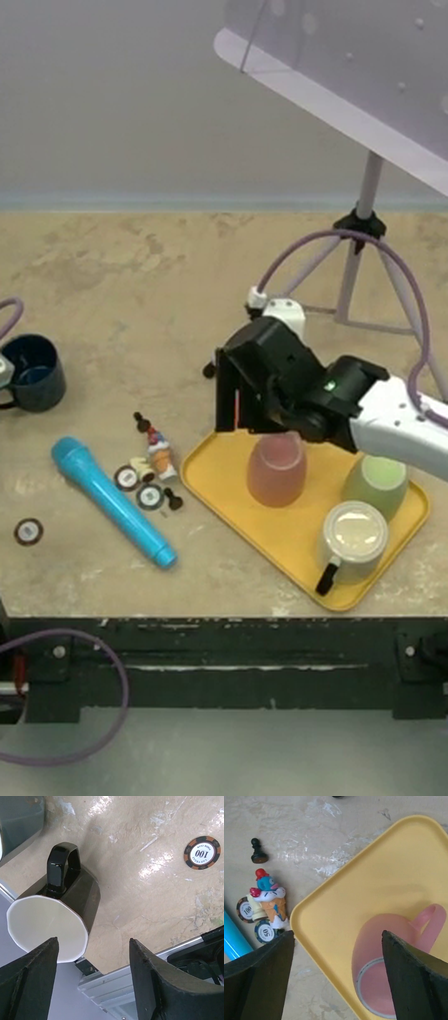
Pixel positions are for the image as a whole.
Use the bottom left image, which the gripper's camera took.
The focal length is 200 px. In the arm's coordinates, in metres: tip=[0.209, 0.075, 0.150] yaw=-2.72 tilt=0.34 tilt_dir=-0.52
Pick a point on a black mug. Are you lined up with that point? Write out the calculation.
Black mug: pixel (62, 908)
Going straight down, the gripper lands at: (119, 871)
Gap right in the image ≈ -0.036 m
Gap up in the image ≈ 0.004 m
Image right, in the arm's axes = (cos(yaw), sin(yaw)) = (cos(-2.72), sin(-2.72)) = (-0.912, -0.409)
Image up, in the arm's axes = (-sin(yaw), cos(yaw)) = (0.409, -0.912)
Move = gap right · image right + gap up · image up = -0.036 · (-0.912, -0.409) + 0.004 · (0.409, -0.912) = (0.034, 0.011) m
Target = tip + move = (0.209, 0.075) + (0.034, 0.011) = (0.243, 0.086) m
Length of the move = √(0.034² + 0.011²) = 0.036 m
Lined up (within 0.02 m)? 0.036 ≥ 0.02, so no
